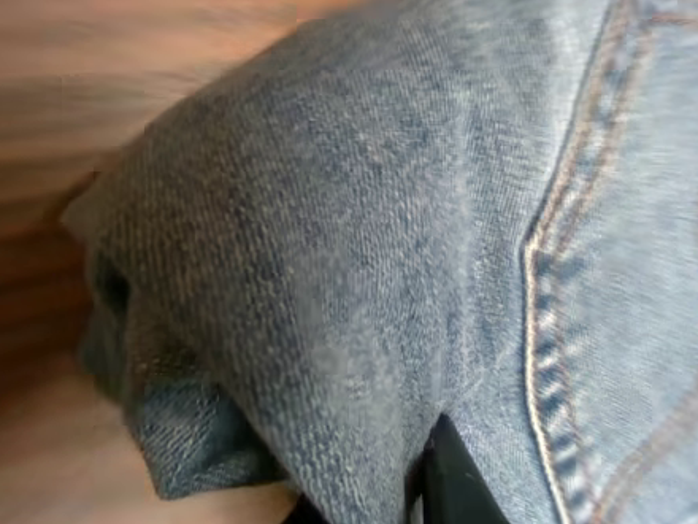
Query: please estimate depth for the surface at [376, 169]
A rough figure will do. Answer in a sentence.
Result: The surface at [376, 169] is at a depth of 0.12 m.
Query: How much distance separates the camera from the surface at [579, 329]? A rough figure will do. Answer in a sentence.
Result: In this image, the depth of the surface at [579, 329] is roughly 0.16 m.
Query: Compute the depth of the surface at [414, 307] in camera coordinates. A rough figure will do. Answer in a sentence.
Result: In camera coordinates, the surface at [414, 307] has a depth of 0.12 m.
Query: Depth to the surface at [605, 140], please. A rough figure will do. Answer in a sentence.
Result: The z-distance from the camera to the surface at [605, 140] is 0.17 m.
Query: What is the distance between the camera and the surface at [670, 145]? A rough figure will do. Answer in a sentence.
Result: Relative to the camera, the surface at [670, 145] sits at a depth of 0.18 m.
